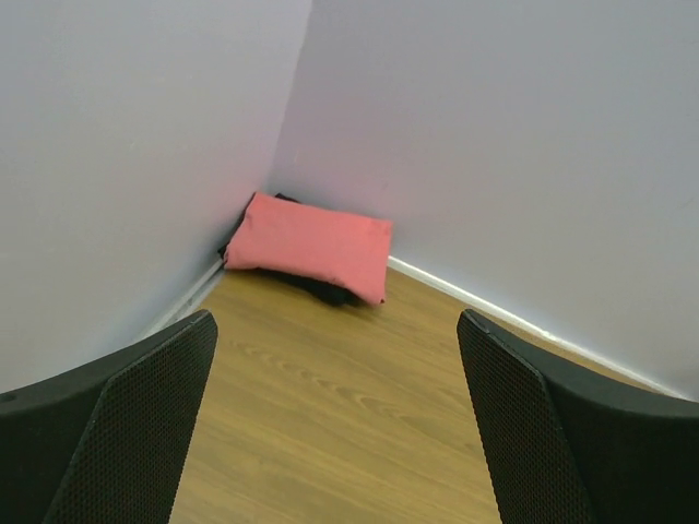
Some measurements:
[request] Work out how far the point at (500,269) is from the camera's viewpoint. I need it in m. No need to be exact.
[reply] 0.80 metres
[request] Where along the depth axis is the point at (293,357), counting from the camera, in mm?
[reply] 582 millimetres
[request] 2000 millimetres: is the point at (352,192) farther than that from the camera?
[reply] no
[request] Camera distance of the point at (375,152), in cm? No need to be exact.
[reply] 75 centimetres
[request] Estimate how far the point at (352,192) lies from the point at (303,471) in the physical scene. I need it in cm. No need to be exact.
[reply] 50 centimetres
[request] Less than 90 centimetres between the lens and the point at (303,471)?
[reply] yes
